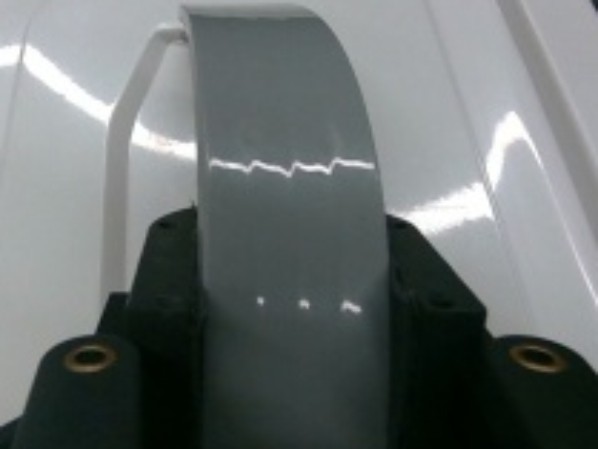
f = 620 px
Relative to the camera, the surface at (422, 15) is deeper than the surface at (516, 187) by 3.4 cm.
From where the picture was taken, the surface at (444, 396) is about 7.5 cm away.
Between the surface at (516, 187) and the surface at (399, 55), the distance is 4.5 cm.
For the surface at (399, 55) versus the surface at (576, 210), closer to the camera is the surface at (576, 210).
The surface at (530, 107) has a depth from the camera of 13.2 cm.
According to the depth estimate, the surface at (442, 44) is 14.7 cm from the camera.
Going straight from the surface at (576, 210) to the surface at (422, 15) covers 6.4 cm.
